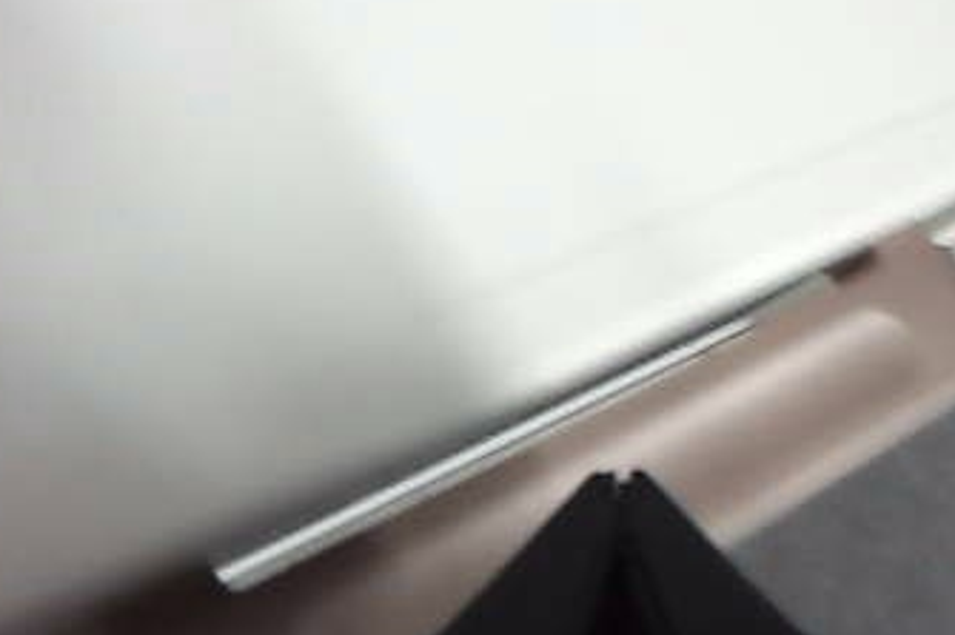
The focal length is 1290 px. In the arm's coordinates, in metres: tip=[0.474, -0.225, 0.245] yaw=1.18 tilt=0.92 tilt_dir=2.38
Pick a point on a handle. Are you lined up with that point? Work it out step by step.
Handle: at (477, 539)
Where the gripper would land, going straight down: (549, 607)
Gap right in the image ≈ -0.004 m
Gap up in the image ≈ 0.010 m
Image right, in the arm's axes = (cos(yaw), sin(yaw)) = (cos(1.18), sin(1.18)) = (0.381, 0.925)
Image up, in the arm's axes = (-sin(yaw), cos(yaw)) = (-0.925, 0.381)
Move = gap right × image right + gap up × image up = -0.004 × (0.381, 0.925) + 0.010 × (-0.925, 0.381) = (-0.011, 0.000) m
Target = tip + move = (0.474, -0.225) + (-0.011, 0.000) = (0.463, -0.225) m
Length of the move = √((-0.011)² + 0.000²) = 0.011 m
Lined up (within 0.02 m)? 0.011 < 0.02, so yes
